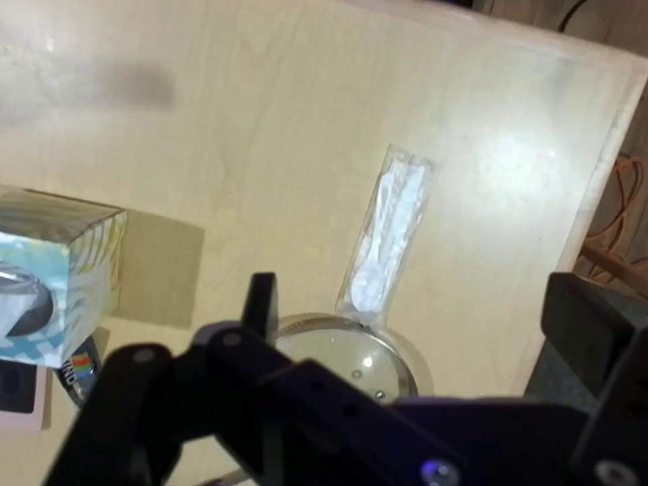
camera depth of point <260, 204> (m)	0.514
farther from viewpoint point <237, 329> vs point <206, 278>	point <206, 278>
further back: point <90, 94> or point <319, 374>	point <90, 94>
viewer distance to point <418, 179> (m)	0.511
